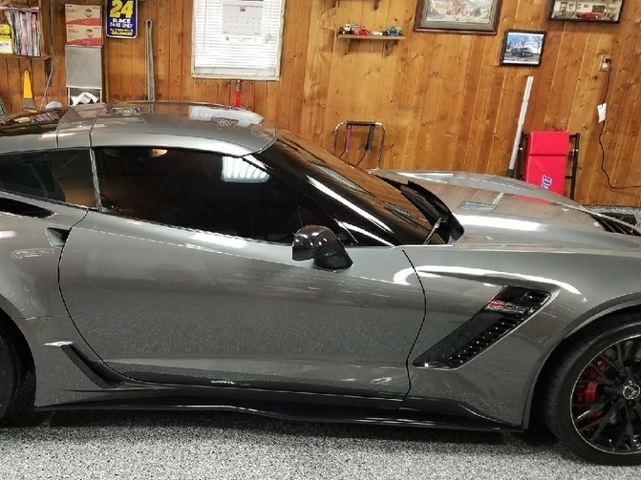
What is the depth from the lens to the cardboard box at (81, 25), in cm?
496.5
